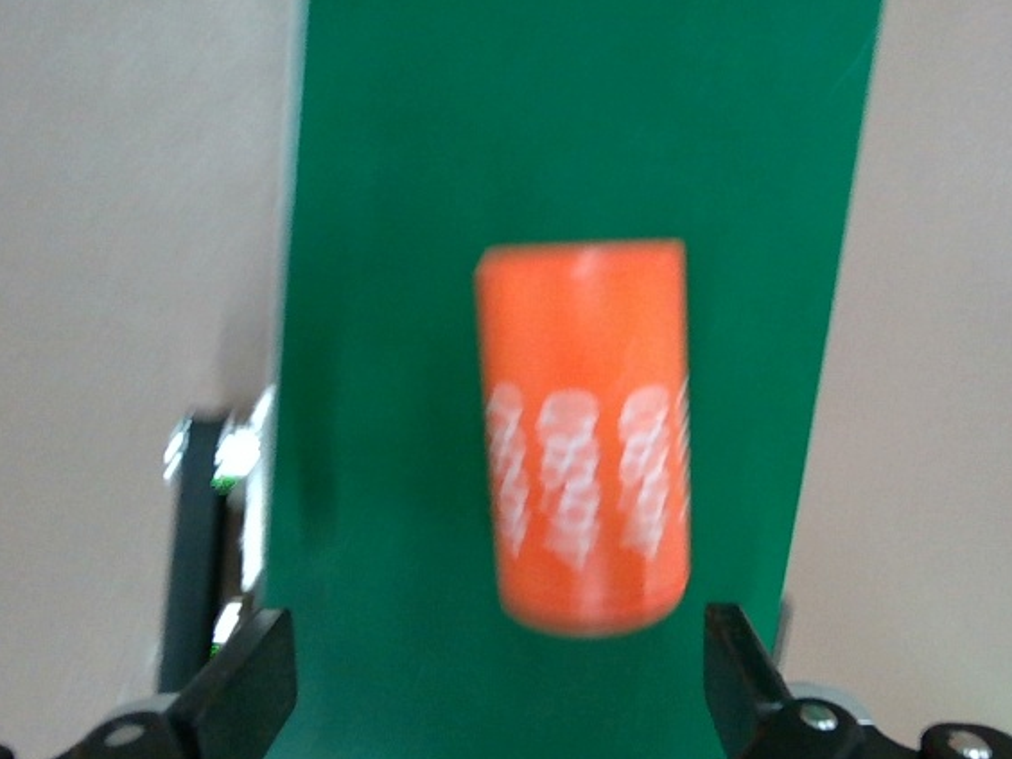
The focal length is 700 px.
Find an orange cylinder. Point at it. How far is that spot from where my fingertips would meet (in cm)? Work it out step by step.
Where the fingertips would meet: pixel (503, 622), depth ≈ 16.4 cm
Orange cylinder: pixel (580, 320), depth ≈ 15.5 cm
Ahead = object depth - fingertip depth = 15.5 - 16.4 = -0.9 cm
Right of the fingertips ≈ 1.8 cm
Down from the fingertips ≈ -7.1 cm
Straight-line distance = √(ahead² + right² + down²) = √((-0.9)² + 1.8² + (-7.1)²) = 7.4 cm
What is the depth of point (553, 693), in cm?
19.8
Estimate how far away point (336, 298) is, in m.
0.165
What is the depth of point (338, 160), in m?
0.161
